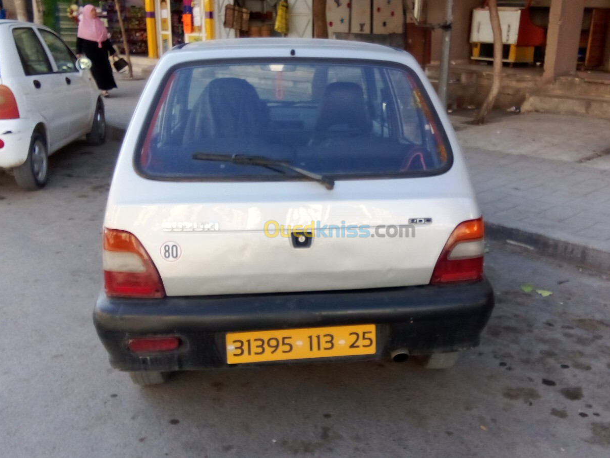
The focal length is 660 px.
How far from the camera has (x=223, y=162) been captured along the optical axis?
2.77 meters

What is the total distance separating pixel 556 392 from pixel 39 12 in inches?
620

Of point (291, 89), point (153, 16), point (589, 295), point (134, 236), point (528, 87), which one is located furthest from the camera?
point (153, 16)

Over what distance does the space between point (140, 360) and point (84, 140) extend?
742 centimetres

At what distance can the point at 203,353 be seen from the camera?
270 cm

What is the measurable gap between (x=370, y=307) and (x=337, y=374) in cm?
86

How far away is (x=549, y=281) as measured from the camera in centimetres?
460

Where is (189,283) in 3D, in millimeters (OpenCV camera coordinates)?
(-464, 219, 2679)

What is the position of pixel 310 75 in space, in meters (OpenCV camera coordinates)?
(0.02, -0.71, 3.07)

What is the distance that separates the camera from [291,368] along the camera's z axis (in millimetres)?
3485

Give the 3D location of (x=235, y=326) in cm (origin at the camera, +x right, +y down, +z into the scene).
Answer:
(-27, 39, 263)

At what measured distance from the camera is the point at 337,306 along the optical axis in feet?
8.76

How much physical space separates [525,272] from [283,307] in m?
2.71

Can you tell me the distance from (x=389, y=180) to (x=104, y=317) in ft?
4.22

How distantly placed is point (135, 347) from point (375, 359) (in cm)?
100

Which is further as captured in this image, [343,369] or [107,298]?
[343,369]

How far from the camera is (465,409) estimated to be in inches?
121

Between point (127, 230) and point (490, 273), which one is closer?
point (127, 230)

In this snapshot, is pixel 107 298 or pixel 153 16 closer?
pixel 107 298

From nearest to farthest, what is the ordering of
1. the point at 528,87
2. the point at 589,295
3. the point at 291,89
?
the point at 291,89 → the point at 589,295 → the point at 528,87

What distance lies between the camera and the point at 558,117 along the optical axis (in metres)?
10.0

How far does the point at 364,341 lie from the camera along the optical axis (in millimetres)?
2733

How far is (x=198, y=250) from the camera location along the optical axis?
264 cm
